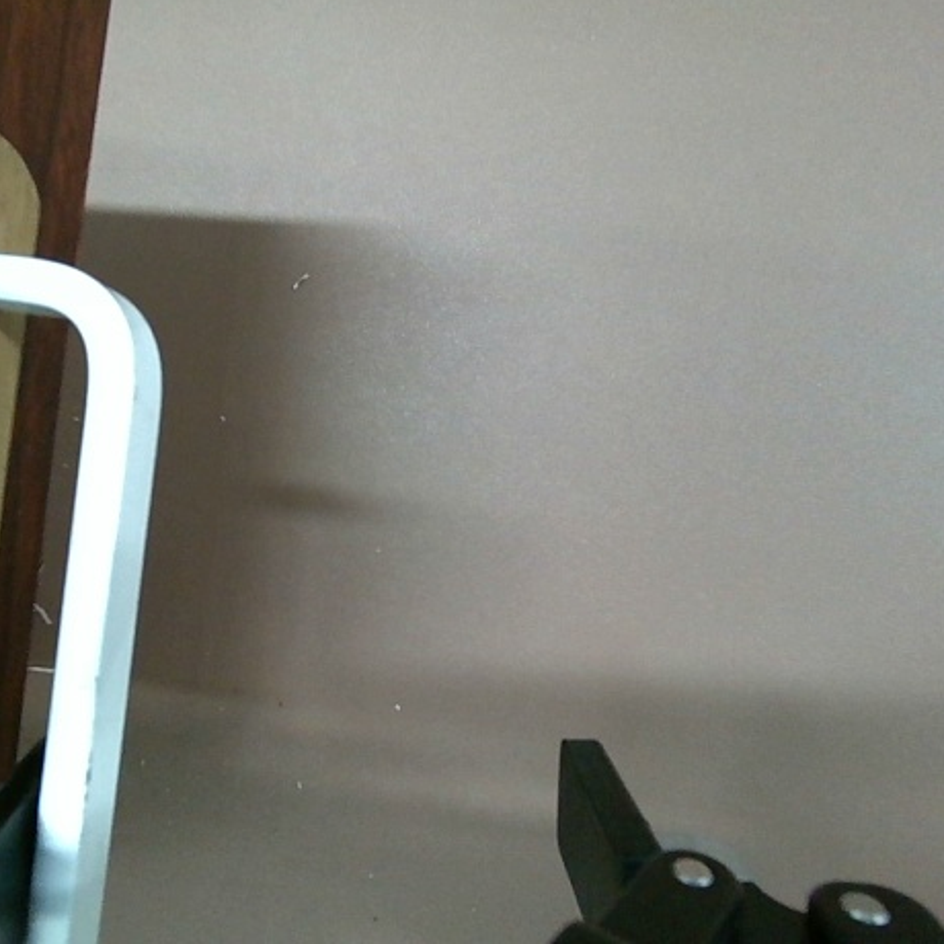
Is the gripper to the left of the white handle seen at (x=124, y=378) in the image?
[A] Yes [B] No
B
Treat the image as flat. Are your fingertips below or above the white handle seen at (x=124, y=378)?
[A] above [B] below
B
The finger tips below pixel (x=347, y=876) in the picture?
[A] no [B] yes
A
